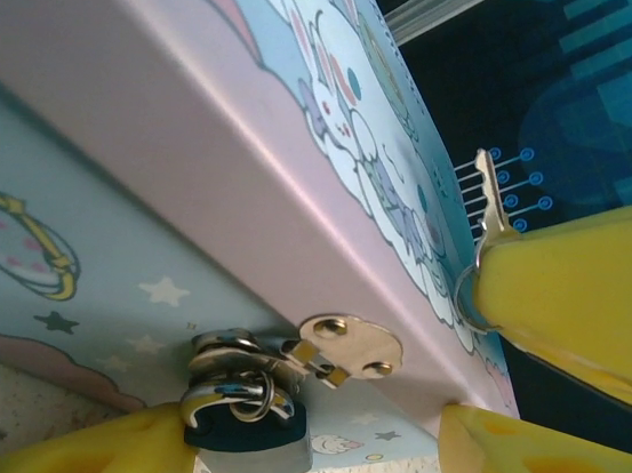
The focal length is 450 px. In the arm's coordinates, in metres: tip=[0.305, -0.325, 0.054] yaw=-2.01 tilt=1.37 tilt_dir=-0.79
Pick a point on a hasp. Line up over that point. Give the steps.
Hasp: pixel (349, 346)
Going straight down, the gripper lands at: (318, 426)
Gap right in the picture ≈ -0.021 m (measured in the arm's xy plane; from this camera angle, the point appears right of the landing spot)
Gap up in the picture ≈ 0.003 m
Picture right, in the arm's axes = (cos(yaw), sin(yaw)) = (cos(-2.01), sin(-2.01)) = (-0.425, -0.905)
Picture up, in the arm's axes = (-sin(yaw), cos(yaw)) = (0.905, -0.425)
Move = gap right × picture right + gap up × picture up = -0.021 × (-0.425, -0.905) + 0.003 × (0.905, -0.425) = (0.012, 0.018) m
Target = tip + move = (0.305, -0.325) + (0.012, 0.018) = (0.317, -0.307) m
Distance to move = √(0.012² + 0.018²) = 0.022 m
Lined up to begin with (within 0.02 m)? 0.022 ≥ 0.02, so no
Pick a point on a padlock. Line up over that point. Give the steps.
Padlock: pixel (248, 430)
Going straight down, the gripper lands at: (318, 426)
Gap right in the picture ≈ -0.014 m
Gap up in the picture ≈ -0.003 m
Picture right, in the arm's axes = (cos(yaw), sin(yaw)) = (cos(-2.01), sin(-2.01)) = (-0.425, -0.905)
Picture up, in the arm's axes = (-sin(yaw), cos(yaw)) = (0.905, -0.425)
Move = gap right × picture right + gap up × picture up = -0.014 × (-0.425, -0.905) + (-0.003) × (0.905, -0.425) = (0.003, 0.014) m
Target = tip + move = (0.305, -0.325) + (0.003, 0.014) = (0.308, -0.311) m
Distance to move = √(0.003² + 0.014²) = 0.014 m
Lined up to begin with (within 0.02 m)? 0.014 < 0.02, so yes
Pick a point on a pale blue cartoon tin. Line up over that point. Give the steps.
Pale blue cartoon tin: pixel (232, 161)
Going straight down, the gripper lands at: (318, 426)
Gap right in the picture ≈ -0.059 m
Gap up in the picture ≈ 0.006 m
Picture right, in the arm's axes = (cos(yaw), sin(yaw)) = (cos(-2.01), sin(-2.01)) = (-0.425, -0.905)
Picture up, in the arm's axes = (-sin(yaw), cos(yaw)) = (0.905, -0.425)
Move = gap right × picture right + gap up × picture up = -0.059 × (-0.425, -0.905) + 0.006 × (0.905, -0.425) = (0.031, 0.051) m
Target = tip + move = (0.305, -0.325) + (0.031, 0.051) = (0.336, -0.274) m
Distance to move = √(0.031² + 0.051²) = 0.060 m
Lined up to begin with (within 0.02 m)? 0.060 ≥ 0.02, so no
